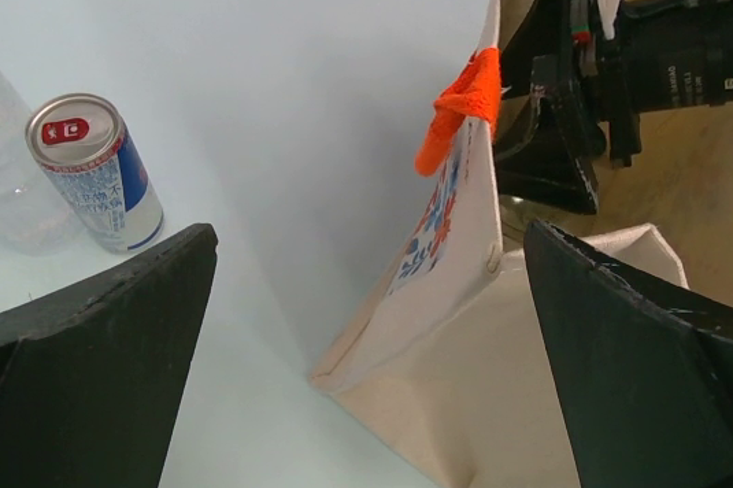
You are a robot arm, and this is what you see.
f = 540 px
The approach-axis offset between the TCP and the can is 124 mm.
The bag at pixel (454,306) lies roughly 54 mm from the fingertips.
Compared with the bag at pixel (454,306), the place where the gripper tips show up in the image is higher.
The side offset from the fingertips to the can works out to 165 mm to the left.
